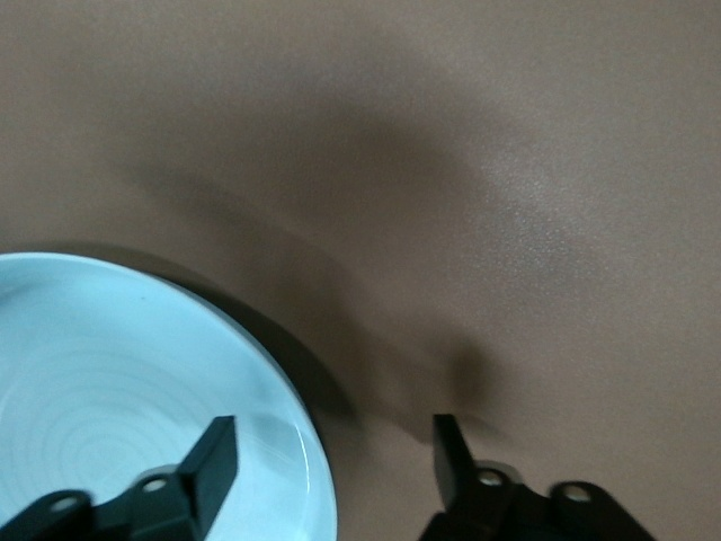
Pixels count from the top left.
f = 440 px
### Which way should the end effector shift to line up with the round glossy pale blue plate at (121,365), left or right? Reply in plain English.
Relative to the end effector, the round glossy pale blue plate at (121,365) falls on the left.

### Please tell me the depth of the round glossy pale blue plate at (121,365) as seen from the camera. Use mm. Reply in plain English.
Along the camera's viewing axis, the round glossy pale blue plate at (121,365) is 164 mm out.

### Up or down, and how much, to bring the fingers in line with the round glossy pale blue plate at (121,365) in the wrist camera picture in mm? Reply in plain English.
On the wrist cam picture, the round glossy pale blue plate at (121,365) is away from where the fingers aim, vertically, by 24 mm up.

